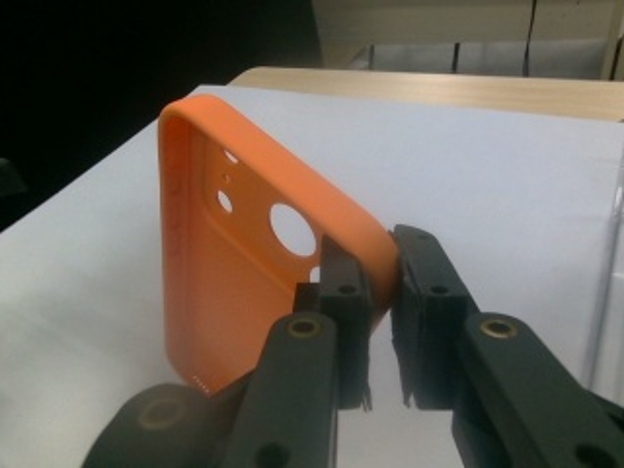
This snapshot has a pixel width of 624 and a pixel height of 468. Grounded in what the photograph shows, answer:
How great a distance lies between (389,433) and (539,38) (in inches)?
57.55

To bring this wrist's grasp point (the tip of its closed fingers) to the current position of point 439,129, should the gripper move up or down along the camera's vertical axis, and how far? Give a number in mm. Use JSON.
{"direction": "up", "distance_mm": 107}

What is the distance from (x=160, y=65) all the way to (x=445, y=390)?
3.843 ft

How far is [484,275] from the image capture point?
10.64 inches

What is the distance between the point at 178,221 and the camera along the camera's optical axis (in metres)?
0.17

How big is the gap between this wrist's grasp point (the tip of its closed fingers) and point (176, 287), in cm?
10.9

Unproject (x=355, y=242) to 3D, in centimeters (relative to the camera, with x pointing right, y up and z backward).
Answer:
(0.9, -0.2, -8.4)

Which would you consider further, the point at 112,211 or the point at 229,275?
the point at 112,211

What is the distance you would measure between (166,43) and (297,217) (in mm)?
927

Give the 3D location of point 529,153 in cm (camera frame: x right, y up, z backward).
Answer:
(17.9, 6.7, -33.8)

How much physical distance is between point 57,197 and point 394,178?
393 mm

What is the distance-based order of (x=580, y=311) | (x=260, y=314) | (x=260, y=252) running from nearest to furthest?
1. (x=260, y=252)
2. (x=260, y=314)
3. (x=580, y=311)

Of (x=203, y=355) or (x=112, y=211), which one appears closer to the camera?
(x=203, y=355)

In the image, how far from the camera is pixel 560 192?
0.30 metres

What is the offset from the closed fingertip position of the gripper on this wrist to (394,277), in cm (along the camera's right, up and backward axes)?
(0.2, -0.1, 2.3)

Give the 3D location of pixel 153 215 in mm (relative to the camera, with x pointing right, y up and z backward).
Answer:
(-155, 18, -423)

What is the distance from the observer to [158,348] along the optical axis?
1.002 feet

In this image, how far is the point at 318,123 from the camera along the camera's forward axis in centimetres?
46.0

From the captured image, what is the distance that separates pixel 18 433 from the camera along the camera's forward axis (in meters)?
0.29

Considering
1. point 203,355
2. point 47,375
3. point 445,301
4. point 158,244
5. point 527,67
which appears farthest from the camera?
point 527,67

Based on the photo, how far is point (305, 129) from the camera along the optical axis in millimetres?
459

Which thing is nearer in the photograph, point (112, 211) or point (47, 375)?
point (47, 375)

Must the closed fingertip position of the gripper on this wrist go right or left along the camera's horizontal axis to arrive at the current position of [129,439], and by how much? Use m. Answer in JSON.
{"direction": "left", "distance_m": 0.035}

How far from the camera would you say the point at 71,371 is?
1.031 feet

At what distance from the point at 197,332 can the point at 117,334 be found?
0.16m

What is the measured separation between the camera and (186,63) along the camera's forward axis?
114.4cm

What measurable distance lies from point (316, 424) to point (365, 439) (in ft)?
0.64
